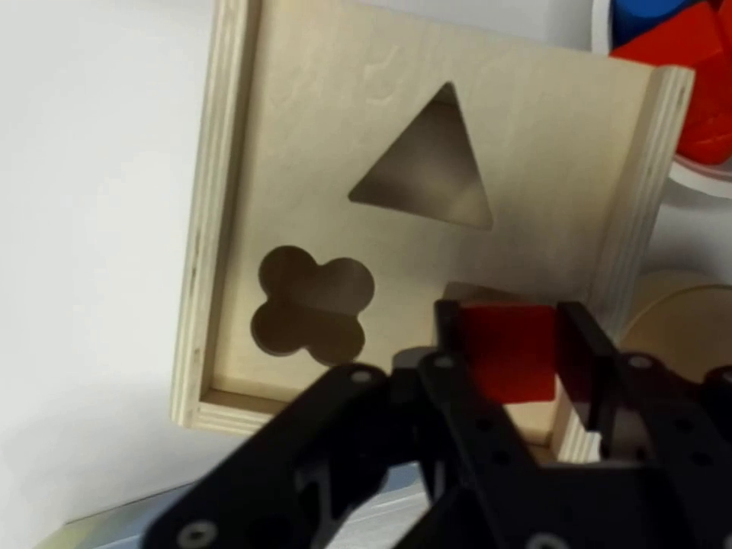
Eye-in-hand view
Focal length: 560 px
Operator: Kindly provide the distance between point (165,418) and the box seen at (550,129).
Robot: Close to 28.9cm.
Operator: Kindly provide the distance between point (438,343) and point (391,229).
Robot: Close to 5.3cm.
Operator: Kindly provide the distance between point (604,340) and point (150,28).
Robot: Close to 28.4cm.
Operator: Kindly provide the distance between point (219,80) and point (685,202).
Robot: Close to 25.6cm.
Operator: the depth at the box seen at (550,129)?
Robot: Its depth is about 17.3cm.
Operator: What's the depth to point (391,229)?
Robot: Roughly 18.3cm from the viewpoint.
